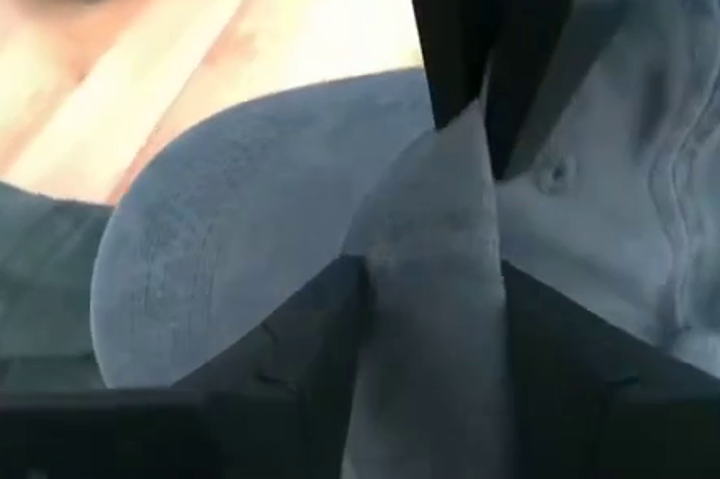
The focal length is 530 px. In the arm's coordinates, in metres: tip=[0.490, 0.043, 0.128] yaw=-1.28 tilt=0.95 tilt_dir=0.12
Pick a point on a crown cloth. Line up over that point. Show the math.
Crown cloth: at (431, 203)
Spot straight below the gripper: (426, 279)
Error right in the picture: about -0.007 m
Error up in the picture: about 0.005 m
Picture right, in the arm's axes = (cos(yaw), sin(yaw)) = (cos(-1.28), sin(-1.28)) = (0.287, -0.958)
Picture up, in the arm's axes = (-sin(yaw), cos(yaw)) = (0.958, 0.287)
Move = error right * picture right + error up * picture up = -0.007 * (0.287, -0.958) + 0.005 * (0.958, 0.287) = (0.003, 0.008) m
Goal = tip + move = (0.490, 0.043) + (0.003, 0.008) = (0.493, 0.051) m
Distance to move = sqrt(0.003^2 + 0.008^2) = 0.009 m
Lined up before moving (within 0.02 m)? 0.009 < 0.02, so yes
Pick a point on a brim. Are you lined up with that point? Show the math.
Brim: at (231, 203)
Spot straight below the gripper: (426, 279)
Error right in the picture: about -0.042 m
Error up in the picture: about 0.021 m
Picture right, in the arm's axes = (cos(yaw), sin(yaw)) = (cos(-1.28), sin(-1.28)) = (0.287, -0.958)
Picture up, in the arm's axes = (-sin(yaw), cos(yaw)) = (0.958, 0.287)
Move = error right * picture right + error up * picture up = -0.042 * (0.287, -0.958) + 0.021 * (0.958, 0.287) = (0.008, 0.046) m
Goal = tip + move = (0.490, 0.043) + (0.008, 0.046) = (0.498, 0.089) m
Distance to move = sqrt(0.008^2 + 0.046^2) = 0.047 m
Lined up (within 0.02 m)? 0.047 >= 0.02, so no
